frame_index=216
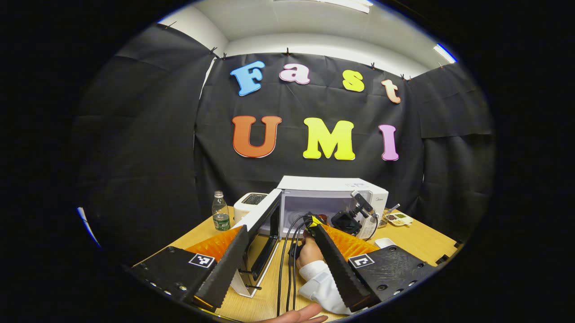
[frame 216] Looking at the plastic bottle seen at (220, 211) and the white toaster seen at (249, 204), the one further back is the white toaster.
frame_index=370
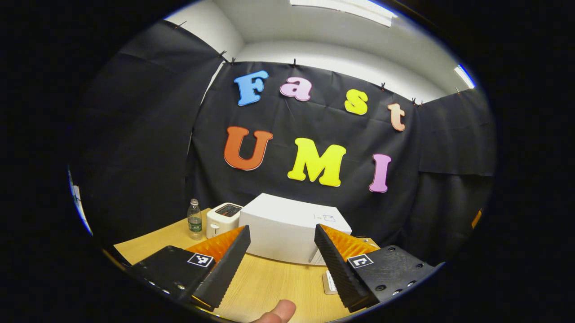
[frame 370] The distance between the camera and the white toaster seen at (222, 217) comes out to 479 mm.
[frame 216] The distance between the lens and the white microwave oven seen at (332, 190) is 422 mm.
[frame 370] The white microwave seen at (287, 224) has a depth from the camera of 411 mm.
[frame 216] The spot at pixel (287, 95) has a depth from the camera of 842 mm.
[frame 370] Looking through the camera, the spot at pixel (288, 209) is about 534 mm away.
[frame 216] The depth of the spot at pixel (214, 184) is 818 mm.
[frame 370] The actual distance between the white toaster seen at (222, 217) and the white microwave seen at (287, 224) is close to 261 mm.
